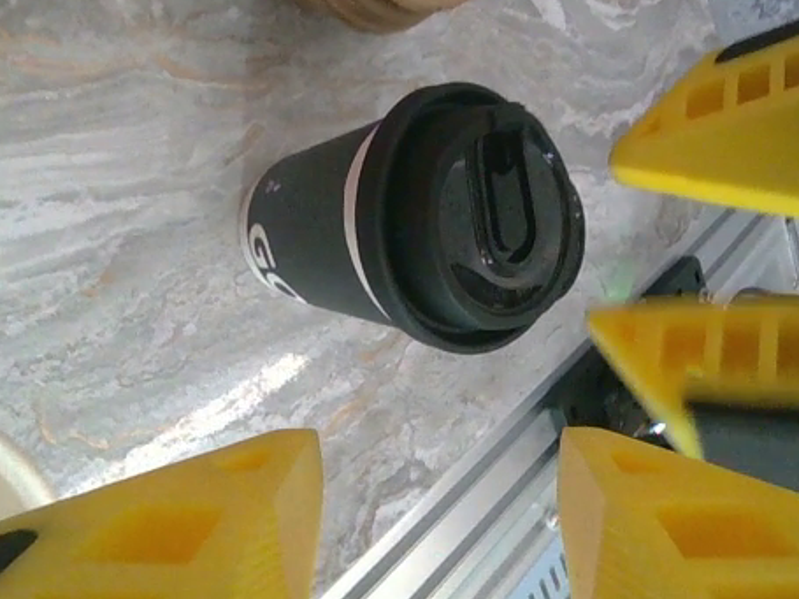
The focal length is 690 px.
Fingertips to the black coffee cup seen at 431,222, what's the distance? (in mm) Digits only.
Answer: 106
